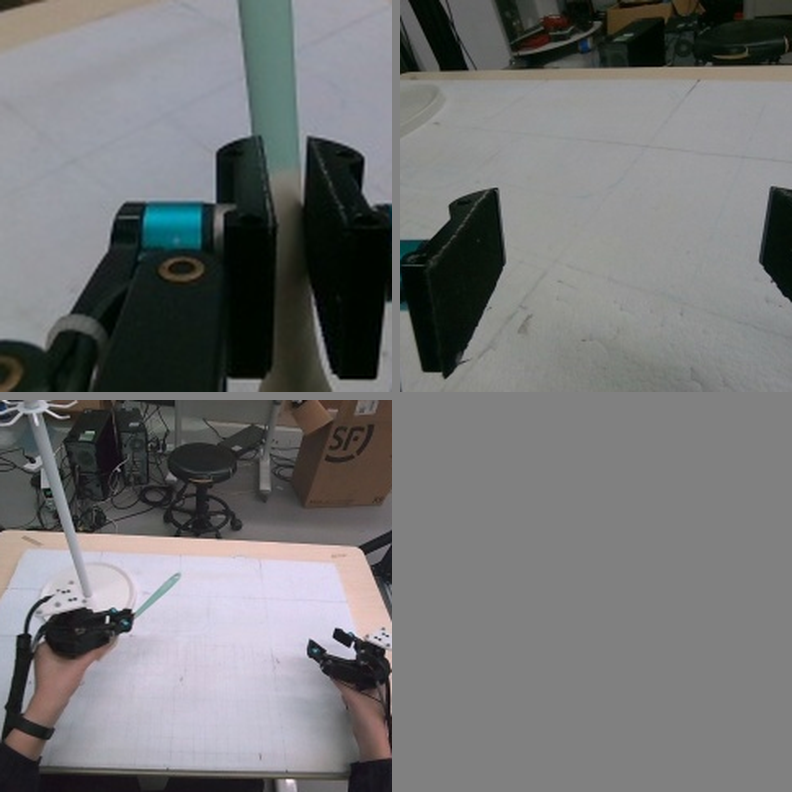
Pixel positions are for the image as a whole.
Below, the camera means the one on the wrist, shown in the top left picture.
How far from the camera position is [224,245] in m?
0.078

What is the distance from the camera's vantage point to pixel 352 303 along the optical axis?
0.078 metres

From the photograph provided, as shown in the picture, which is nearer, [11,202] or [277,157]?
[277,157]

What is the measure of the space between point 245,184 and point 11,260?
0.204 m

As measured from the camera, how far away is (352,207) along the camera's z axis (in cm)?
7.9

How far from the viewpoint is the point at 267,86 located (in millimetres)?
111

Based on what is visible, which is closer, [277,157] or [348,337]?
[348,337]

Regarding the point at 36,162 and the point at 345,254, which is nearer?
the point at 345,254

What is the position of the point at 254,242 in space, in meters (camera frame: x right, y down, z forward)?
(0.008, 0.006, 0.076)

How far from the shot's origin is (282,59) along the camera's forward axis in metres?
0.115

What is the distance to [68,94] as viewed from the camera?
14.86 inches

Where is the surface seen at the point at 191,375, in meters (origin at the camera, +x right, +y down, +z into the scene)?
(0.000, 0.017, 0.053)

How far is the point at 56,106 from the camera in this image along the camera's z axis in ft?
1.198

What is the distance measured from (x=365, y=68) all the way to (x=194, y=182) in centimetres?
21.7

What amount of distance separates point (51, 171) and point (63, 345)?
26.3 centimetres

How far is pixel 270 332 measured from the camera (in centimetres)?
8.0

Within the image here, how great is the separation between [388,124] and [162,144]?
17.1 cm
